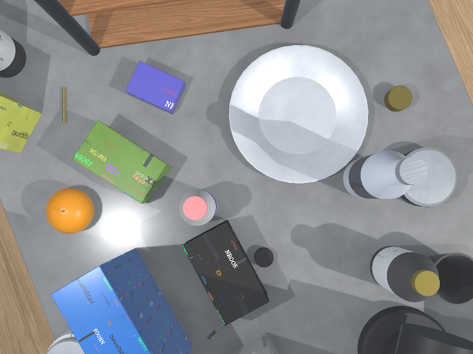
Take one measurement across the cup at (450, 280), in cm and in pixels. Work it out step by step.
Actual size ≈ 7.3 cm
Edge pixels: (450, 253), (450, 304)
Size in pixels = 304 - 253 = 51 px
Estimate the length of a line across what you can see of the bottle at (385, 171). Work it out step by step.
Actual size ≈ 5.8 cm
Edge pixels: (385, 150), (385, 198)
Size in pixels = 198 - 150 = 48 px
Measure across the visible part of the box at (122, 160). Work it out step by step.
Actual size ≈ 6.4 cm
Edge pixels: (109, 183), (134, 143)
Size in pixels = sqrt((134 - 109)^2 + (183 - 143)^2) = 47 px
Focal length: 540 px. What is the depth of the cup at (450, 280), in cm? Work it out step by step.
Depth = focal length * actual size / size in pixels = 540 * 7.3 / 51 = 77.3 cm
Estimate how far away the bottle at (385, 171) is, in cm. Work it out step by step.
Depth = focal length * actual size / size in pixels = 540 * 5.8 / 48 = 65.2 cm
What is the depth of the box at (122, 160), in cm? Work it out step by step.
Depth = focal length * actual size / size in pixels = 540 * 6.4 / 47 = 73.5 cm
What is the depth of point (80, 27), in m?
0.714
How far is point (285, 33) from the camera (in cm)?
81.5
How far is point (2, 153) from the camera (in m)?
0.808
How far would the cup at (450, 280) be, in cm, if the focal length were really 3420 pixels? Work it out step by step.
Depth = focal length * actual size / size in pixels = 3420 * 7.3 / 51 = 489.5 cm
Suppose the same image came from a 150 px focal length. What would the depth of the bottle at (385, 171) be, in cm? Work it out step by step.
Depth = focal length * actual size / size in pixels = 150 * 5.8 / 48 = 18.1 cm
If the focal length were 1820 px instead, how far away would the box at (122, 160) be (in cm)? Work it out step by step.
Depth = focal length * actual size / size in pixels = 1820 * 6.4 / 47 = 247.8 cm
